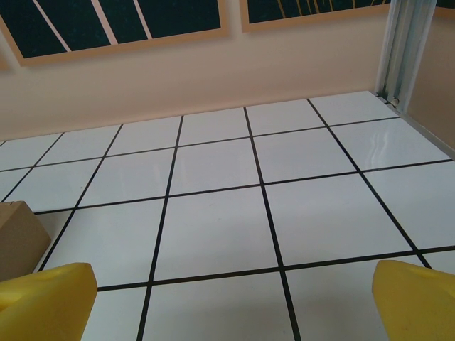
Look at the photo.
[request] Check whether the box at <24, 238> sits less than 100 mm away from the jaw tips.
[reply] No.
